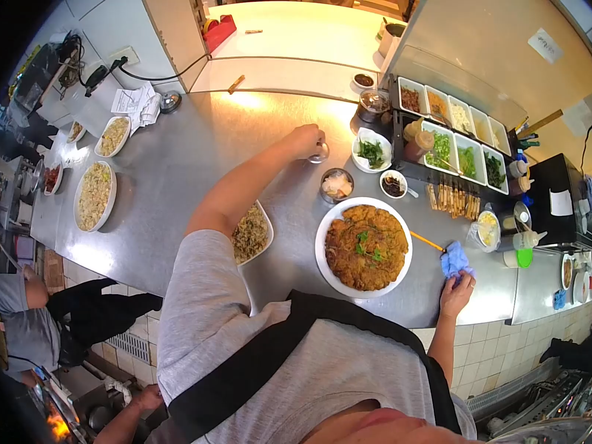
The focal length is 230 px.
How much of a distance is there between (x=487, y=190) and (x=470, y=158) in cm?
14.0

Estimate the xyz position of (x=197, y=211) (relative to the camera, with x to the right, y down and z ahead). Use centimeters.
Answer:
(-15.0, -1.6, 32.1)

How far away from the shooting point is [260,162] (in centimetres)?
39.2

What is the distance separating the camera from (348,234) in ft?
1.590

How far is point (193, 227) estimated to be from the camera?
31.2 cm

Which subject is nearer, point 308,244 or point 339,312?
point 339,312

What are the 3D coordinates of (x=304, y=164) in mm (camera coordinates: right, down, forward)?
(21, -145, 562)

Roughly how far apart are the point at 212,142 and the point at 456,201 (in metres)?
0.691

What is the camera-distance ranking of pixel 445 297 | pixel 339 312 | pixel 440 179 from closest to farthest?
pixel 339 312 < pixel 445 297 < pixel 440 179

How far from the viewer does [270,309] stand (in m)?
0.247

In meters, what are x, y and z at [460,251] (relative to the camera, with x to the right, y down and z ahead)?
(0.428, 0.074, 0.477)

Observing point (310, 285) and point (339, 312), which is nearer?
point (339, 312)

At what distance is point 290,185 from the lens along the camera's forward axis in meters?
0.562

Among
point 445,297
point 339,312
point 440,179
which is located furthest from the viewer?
point 440,179

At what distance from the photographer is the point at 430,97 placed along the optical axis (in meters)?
0.520

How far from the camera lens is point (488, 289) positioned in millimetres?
487

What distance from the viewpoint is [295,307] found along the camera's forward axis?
0.261m

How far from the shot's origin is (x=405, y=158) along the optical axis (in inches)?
18.98

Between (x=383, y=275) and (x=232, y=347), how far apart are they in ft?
1.281

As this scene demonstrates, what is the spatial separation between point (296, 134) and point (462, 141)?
0.494 m

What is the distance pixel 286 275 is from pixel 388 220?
0.270 meters

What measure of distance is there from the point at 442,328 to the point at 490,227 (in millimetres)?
343
